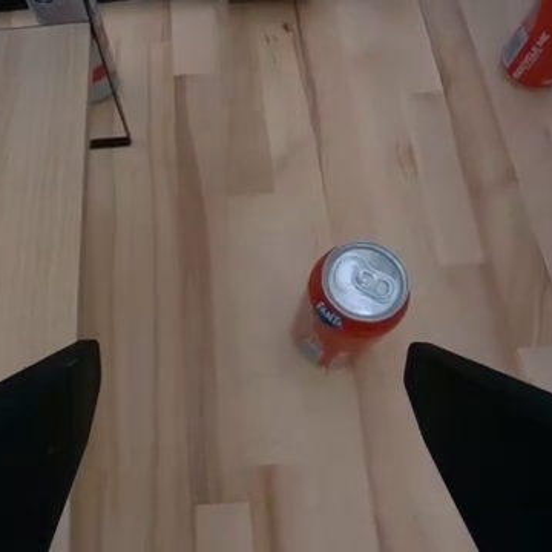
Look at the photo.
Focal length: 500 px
### How far would my fingertips travel in a straight line to get to the red can located at <354, 304> (cm)?
21.3 centimetres

